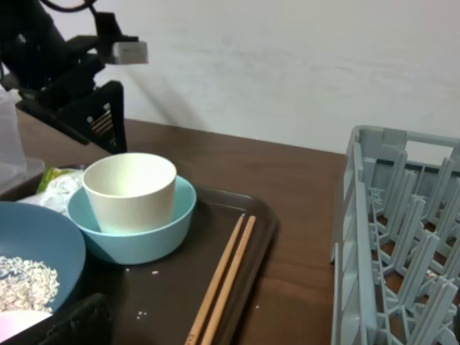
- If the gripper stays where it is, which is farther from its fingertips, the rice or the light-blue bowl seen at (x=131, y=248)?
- the rice
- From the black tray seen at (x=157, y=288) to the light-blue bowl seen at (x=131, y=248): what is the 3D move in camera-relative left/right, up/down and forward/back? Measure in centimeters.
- left 2.0 cm / up 3.6 cm / back 0.8 cm
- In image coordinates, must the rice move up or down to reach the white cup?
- up
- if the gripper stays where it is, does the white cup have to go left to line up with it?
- nope
